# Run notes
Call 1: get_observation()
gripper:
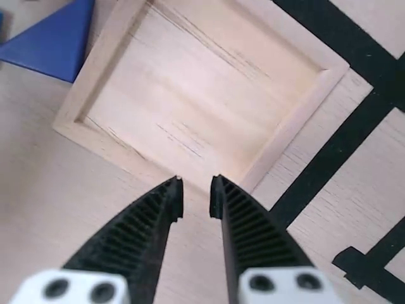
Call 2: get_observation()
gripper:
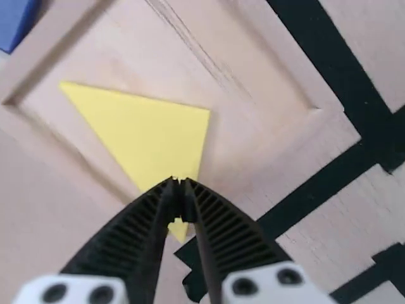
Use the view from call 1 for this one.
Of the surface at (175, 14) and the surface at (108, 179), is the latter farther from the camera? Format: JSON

{"value": true}

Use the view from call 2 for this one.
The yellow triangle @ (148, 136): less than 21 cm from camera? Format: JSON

{"value": true}

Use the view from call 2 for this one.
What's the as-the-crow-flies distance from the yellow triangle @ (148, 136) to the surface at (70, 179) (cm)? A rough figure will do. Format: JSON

{"value_cm": 5}

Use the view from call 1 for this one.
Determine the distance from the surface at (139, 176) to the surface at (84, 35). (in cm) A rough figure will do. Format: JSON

{"value_cm": 9}

